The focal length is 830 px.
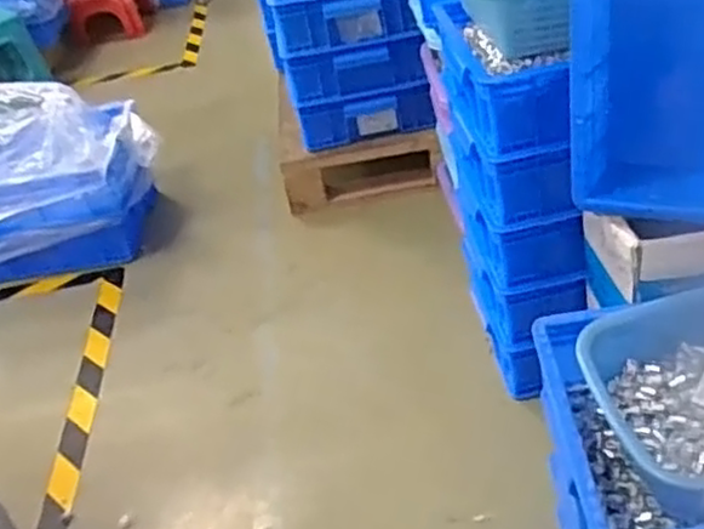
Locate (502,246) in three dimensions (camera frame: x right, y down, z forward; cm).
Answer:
(20.4, -2.4, 110.9)

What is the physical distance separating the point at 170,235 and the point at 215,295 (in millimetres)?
229

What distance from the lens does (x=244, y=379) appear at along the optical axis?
1448 millimetres

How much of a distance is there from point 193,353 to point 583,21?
92.9cm

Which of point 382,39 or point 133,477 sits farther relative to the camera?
point 382,39

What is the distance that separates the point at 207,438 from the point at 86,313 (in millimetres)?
433

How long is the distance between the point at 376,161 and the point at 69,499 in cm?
87.0

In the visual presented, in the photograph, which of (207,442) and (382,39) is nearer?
(207,442)

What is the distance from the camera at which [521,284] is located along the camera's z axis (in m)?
1.141

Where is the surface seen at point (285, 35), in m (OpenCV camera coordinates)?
(-0.125, -0.438, 1.610)

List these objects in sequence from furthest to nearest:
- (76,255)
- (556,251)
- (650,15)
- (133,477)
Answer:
(76,255) → (133,477) → (556,251) → (650,15)

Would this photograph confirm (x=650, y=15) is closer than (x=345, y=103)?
Yes

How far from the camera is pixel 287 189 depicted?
175.1 centimetres

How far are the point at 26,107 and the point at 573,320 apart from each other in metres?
1.262

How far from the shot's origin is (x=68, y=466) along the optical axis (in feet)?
4.289

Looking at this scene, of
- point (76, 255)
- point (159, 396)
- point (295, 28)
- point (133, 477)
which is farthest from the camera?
point (76, 255)

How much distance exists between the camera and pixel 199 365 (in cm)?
146.3

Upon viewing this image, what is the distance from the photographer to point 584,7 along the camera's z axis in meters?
0.824

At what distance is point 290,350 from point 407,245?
13.92 inches

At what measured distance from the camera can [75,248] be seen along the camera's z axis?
1.747m

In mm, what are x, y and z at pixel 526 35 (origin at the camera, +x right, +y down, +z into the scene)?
(211, -278, 984)

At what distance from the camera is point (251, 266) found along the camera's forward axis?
1.675 metres

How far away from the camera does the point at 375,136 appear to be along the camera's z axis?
68.87 inches
